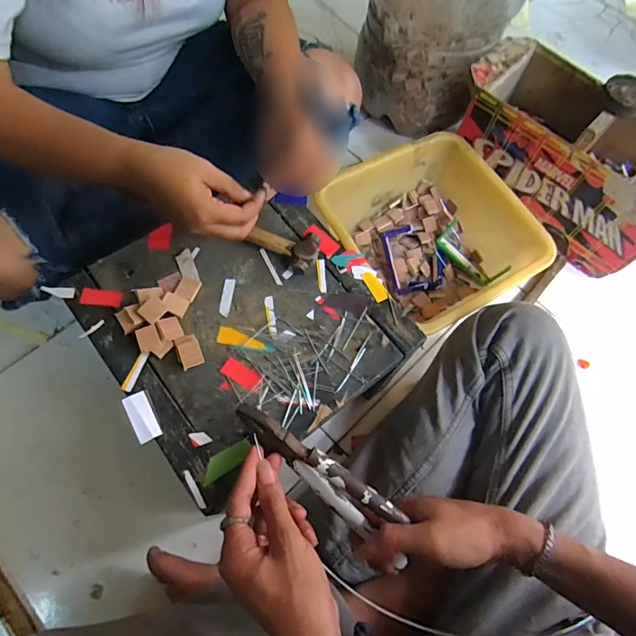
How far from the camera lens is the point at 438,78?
67.5cm

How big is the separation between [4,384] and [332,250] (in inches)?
19.63

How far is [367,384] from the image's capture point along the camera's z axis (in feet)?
1.376

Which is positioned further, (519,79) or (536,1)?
(536,1)

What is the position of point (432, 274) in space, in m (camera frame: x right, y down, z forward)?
(0.185, -0.070, 0.686)

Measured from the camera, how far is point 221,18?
592 mm

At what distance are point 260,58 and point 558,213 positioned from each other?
0.502 metres

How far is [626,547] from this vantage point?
742mm

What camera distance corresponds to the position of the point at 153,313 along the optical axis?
41.5 cm

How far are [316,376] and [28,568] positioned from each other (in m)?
0.418

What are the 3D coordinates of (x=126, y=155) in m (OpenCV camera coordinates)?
(-0.170, -0.145, 0.377)

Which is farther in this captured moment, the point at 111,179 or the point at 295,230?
the point at 295,230

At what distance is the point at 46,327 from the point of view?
24.48 inches

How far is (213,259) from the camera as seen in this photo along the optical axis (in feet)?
1.505

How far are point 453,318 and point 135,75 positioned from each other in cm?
53.7

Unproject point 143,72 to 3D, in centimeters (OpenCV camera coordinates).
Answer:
(-23.7, -33.4, 57.7)

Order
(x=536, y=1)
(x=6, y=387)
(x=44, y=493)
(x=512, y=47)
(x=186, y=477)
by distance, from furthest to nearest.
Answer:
(x=536, y=1)
(x=512, y=47)
(x=6, y=387)
(x=44, y=493)
(x=186, y=477)

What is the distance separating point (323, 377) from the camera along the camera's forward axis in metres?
0.416

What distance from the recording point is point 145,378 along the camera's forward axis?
40.5 centimetres

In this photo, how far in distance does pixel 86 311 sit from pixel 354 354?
272 millimetres

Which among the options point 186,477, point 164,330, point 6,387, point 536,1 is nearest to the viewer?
point 186,477

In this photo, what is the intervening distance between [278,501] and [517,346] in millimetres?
311
